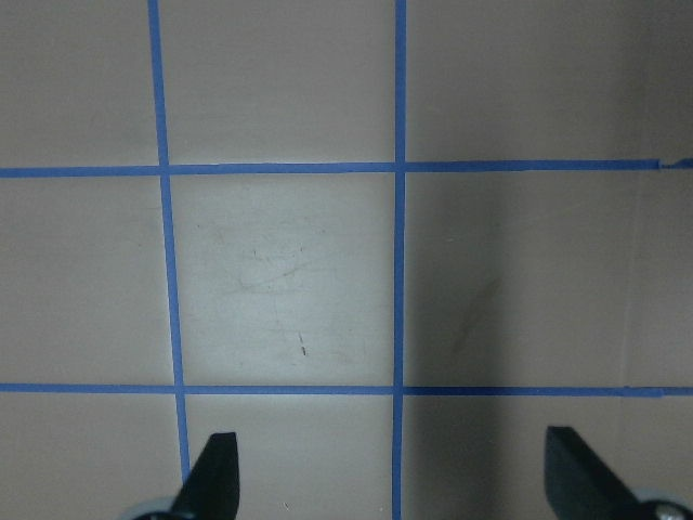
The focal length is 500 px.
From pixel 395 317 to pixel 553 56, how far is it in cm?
29.8

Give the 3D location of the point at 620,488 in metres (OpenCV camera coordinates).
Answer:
(0.061, 0.051, 0.113)

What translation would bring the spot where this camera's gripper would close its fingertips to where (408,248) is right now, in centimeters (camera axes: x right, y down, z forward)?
(4.9, -7.1, 35.6)

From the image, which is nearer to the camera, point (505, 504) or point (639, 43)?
point (639, 43)

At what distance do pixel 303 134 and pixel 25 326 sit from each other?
0.368 m

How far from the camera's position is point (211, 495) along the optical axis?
0.118 m

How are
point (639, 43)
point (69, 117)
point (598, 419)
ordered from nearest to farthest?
point (639, 43), point (69, 117), point (598, 419)

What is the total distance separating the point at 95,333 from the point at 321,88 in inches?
13.92

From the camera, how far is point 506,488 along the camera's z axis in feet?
1.839

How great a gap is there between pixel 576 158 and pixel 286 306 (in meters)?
0.329

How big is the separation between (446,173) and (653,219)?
0.699ft

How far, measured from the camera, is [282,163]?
0.505 meters

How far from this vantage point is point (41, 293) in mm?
538

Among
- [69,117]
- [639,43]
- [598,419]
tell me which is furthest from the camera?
[598,419]

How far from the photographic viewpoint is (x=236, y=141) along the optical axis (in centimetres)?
50.3

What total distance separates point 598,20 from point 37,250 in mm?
607

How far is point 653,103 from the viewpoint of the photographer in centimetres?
48.3

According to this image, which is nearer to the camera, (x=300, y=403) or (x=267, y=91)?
(x=267, y=91)

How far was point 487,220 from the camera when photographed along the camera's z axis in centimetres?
50.9

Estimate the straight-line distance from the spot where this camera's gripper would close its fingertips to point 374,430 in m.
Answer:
0.414

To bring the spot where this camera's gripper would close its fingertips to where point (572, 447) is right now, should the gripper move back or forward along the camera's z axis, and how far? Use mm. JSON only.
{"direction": "back", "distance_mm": 30}

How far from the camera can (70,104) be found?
0.502 meters

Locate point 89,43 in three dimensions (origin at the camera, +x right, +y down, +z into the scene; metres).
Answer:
(-0.255, -0.214, 0.491)

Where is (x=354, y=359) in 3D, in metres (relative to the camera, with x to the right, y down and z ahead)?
(0.006, 0.104, 0.540)

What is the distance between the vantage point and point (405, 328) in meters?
0.532

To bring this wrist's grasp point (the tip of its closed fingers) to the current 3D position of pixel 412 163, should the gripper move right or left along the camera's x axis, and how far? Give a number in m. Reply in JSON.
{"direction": "right", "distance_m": 0.050}

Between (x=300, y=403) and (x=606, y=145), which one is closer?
(x=606, y=145)
